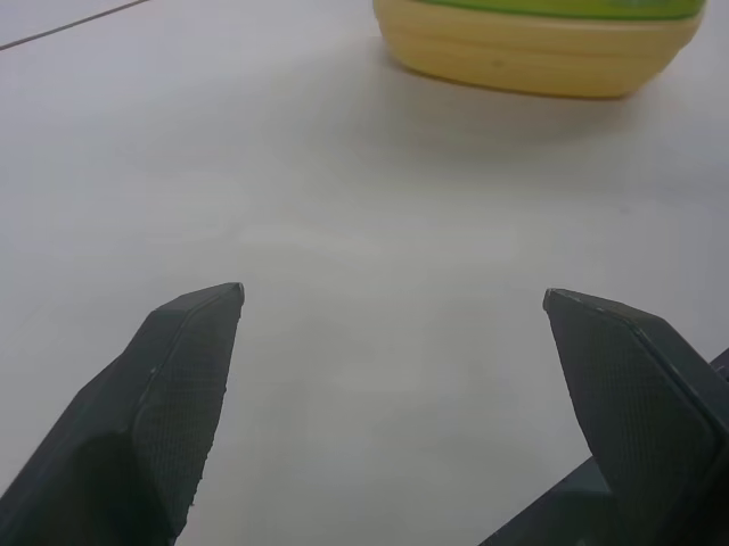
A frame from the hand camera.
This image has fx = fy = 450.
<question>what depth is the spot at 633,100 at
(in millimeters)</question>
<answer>I'd estimate 211 millimeters.</answer>
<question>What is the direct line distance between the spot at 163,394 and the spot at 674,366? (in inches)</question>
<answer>2.8 inches or so.</answer>
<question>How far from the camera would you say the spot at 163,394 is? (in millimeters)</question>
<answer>62 millimeters from the camera.</answer>
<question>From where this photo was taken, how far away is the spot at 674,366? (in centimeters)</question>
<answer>Roughly 6.3 centimeters.</answer>
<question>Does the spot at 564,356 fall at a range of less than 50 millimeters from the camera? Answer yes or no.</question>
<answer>No</answer>
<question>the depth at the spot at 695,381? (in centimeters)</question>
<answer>Looks like 6.1 centimeters.</answer>
